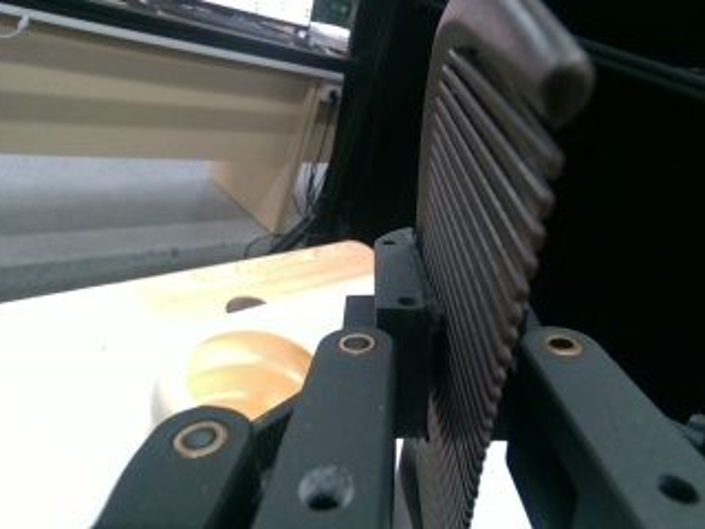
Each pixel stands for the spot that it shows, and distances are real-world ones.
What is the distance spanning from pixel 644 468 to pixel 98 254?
1.777 meters

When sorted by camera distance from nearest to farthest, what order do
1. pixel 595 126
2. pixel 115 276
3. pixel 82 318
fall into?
pixel 82 318
pixel 595 126
pixel 115 276

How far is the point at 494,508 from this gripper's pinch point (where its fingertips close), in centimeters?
31.5

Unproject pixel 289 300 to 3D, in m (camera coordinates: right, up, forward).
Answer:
(-0.064, -0.038, 0.502)

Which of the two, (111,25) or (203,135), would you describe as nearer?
(111,25)

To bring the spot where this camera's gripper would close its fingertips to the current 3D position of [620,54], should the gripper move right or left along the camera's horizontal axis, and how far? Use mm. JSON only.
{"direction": "right", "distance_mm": 562}

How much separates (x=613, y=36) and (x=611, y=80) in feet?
0.322

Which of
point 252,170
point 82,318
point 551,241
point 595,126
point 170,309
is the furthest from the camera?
point 252,170

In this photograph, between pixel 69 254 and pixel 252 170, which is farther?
pixel 252 170

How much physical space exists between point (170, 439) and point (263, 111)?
5.866 feet

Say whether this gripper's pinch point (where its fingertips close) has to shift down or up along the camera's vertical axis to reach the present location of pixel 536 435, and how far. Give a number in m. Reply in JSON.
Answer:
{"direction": "down", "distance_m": 0.024}

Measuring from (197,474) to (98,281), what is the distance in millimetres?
1626

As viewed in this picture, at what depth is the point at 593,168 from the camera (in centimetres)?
110.2

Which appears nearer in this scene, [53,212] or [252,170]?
[53,212]

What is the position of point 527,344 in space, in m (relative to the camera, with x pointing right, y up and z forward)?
(0.028, -0.013, 0.076)

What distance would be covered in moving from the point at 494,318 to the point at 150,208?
2.054 meters

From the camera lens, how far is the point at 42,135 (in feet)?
4.388

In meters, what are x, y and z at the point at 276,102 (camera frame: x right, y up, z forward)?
(-0.271, 0.584, 1.741)

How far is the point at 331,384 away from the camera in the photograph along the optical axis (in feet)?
0.222

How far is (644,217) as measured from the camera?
1046 millimetres

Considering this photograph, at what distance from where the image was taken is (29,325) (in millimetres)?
395

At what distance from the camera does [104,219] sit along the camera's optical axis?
178.7 centimetres

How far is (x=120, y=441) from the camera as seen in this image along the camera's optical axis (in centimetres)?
31.5

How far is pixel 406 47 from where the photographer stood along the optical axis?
1.350 meters

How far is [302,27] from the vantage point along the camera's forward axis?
1925 mm

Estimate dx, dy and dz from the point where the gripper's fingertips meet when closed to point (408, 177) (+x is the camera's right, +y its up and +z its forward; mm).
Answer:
(167, 282, 1426)

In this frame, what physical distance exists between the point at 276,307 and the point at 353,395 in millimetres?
429
